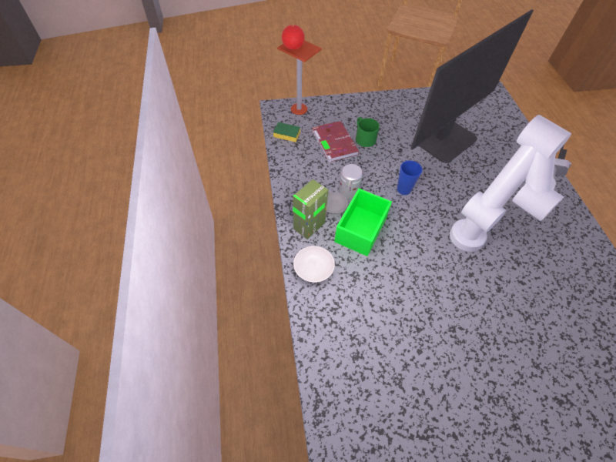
Query: Distance of the book near <335, 141> from the lens, in metres?
Result: 1.55
Query: Distance of the bin near <362, 222> from the lens, in metres?
Result: 1.35
Query: Distance of the cup near <406, 180> from the lens, in metres?
Result: 1.35
Query: Distance of the mug near <366, 137> from the lens, in metres?
Result: 1.52
Query: Distance of the point at <369, 172> from the lens, in metres?
Result: 1.49
Query: Distance of the point at <370, 92> from the lens, in metres?
Result: 1.75
Query: the camera and the point at <304, 223> less than 3 metres apart? Answer yes or no.
Result: yes
